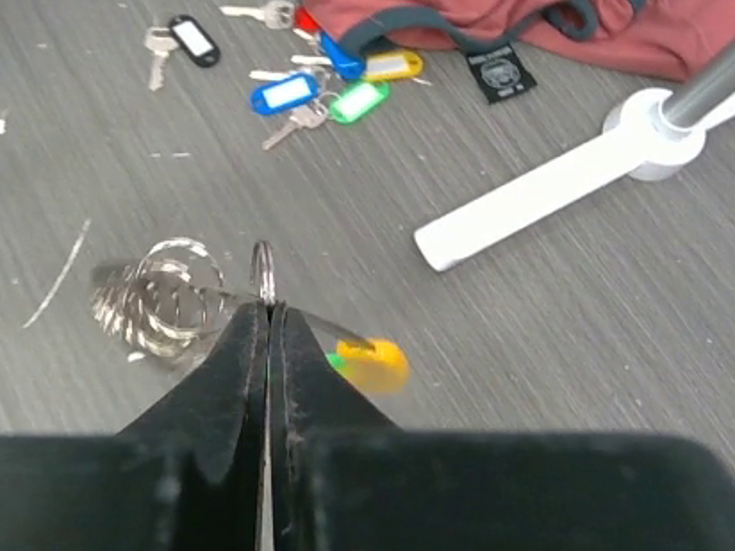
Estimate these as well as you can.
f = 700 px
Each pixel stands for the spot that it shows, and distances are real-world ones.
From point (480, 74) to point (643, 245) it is 6.3 in.
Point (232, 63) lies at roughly 19.1 in from the camera.
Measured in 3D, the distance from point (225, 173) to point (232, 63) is 3.4 in.
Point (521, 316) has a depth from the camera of 18.1 in.
